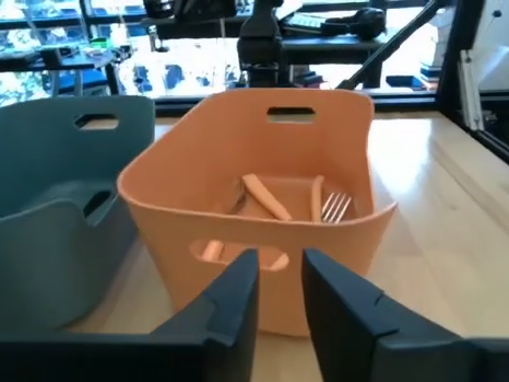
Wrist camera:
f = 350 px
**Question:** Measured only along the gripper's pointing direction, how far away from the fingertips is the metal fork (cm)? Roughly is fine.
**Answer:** 29

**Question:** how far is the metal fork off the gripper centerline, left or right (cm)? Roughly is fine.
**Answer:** right: 9

